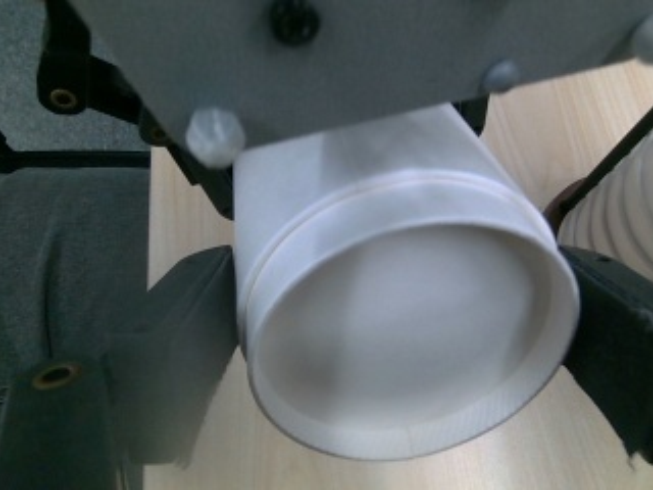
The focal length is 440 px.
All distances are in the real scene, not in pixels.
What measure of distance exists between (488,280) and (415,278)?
14mm

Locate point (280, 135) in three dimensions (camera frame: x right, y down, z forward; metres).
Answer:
(-0.007, -0.016, 0.067)

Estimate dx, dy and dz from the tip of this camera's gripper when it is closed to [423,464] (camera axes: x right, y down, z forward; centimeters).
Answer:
(3.4, 10.2, 10.8)

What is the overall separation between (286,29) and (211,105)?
0.015 metres

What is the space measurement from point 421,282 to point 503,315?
0.062ft

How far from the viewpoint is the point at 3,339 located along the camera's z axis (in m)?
0.312

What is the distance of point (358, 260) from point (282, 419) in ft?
0.112

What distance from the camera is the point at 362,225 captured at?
64mm

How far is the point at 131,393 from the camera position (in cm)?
6.7

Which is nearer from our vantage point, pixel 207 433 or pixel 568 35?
pixel 568 35

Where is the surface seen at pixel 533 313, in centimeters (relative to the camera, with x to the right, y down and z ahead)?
(3.9, 1.3, 8.2)

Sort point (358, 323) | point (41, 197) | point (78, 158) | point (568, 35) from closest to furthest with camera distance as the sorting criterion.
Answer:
point (568, 35) → point (358, 323) → point (41, 197) → point (78, 158)

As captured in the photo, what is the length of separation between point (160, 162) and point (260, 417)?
162 mm

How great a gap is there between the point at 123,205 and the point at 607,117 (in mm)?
345

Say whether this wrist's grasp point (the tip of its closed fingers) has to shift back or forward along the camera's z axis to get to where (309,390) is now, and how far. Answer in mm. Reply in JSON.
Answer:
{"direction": "back", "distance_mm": 25}

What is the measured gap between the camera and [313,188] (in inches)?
2.82

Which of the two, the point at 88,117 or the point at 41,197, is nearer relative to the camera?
the point at 41,197

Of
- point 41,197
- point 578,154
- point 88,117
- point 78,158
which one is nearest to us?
point 578,154

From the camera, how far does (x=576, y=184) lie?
0.824 ft

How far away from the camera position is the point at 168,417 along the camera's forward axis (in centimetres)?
6.9

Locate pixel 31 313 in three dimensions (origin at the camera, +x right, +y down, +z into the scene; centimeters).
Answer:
(-20.7, 4.8, 32.1)

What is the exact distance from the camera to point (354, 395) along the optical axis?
0.090 m

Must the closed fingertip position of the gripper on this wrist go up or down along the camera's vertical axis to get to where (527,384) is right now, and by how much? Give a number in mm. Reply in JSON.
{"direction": "down", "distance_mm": 19}

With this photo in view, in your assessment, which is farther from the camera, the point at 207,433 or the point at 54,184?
the point at 54,184

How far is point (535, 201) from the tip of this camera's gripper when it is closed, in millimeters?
191

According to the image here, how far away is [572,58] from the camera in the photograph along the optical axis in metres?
0.063

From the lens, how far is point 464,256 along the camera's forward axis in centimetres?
7.4
